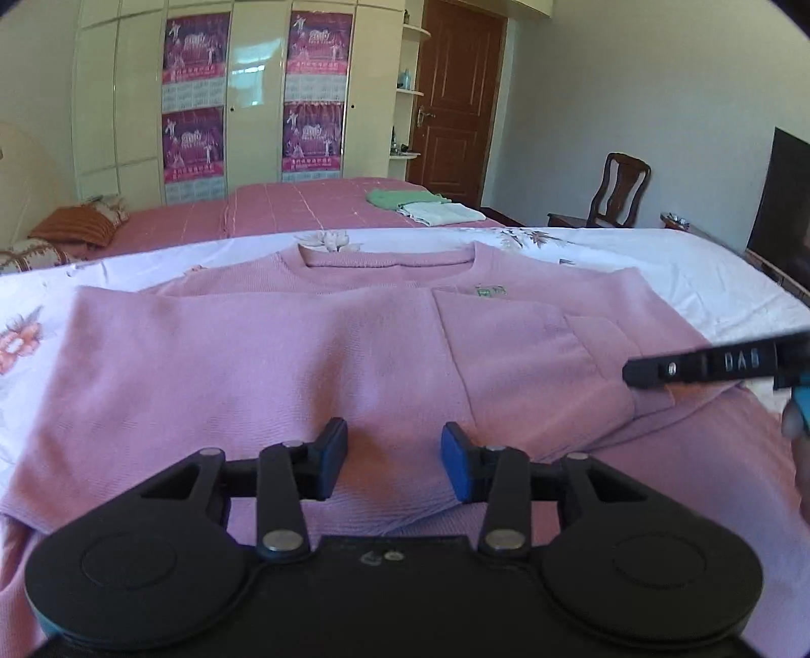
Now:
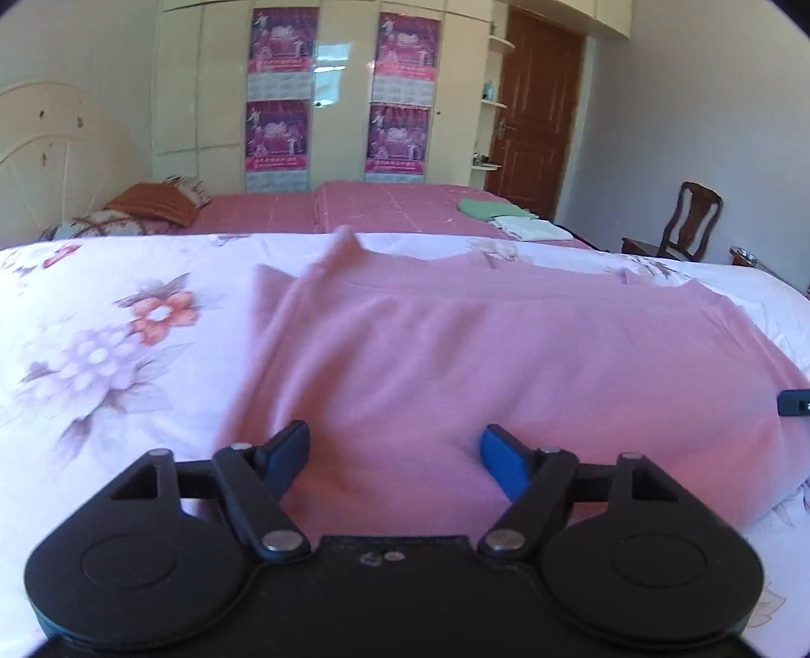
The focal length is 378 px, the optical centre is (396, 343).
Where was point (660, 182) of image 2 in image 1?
[585, 156]
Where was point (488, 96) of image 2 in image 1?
[405, 86]
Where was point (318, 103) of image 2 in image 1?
[231, 108]
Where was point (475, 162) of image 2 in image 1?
[393, 152]
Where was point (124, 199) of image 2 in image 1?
[46, 225]
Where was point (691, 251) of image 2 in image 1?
[621, 220]
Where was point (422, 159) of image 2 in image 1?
[339, 154]
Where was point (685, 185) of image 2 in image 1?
[610, 156]
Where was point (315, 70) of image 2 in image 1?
[227, 75]
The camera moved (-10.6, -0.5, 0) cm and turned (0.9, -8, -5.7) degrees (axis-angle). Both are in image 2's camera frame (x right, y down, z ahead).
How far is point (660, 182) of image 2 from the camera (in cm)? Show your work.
Same point in image 1: (585, 156)
Lens distortion: too large to triangulate
Estimated depth ≈ 202.4 cm
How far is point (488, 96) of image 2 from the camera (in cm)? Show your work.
Same point in image 1: (405, 86)
Lens distortion: too large to triangulate
Estimated depth ≈ 227.9 cm
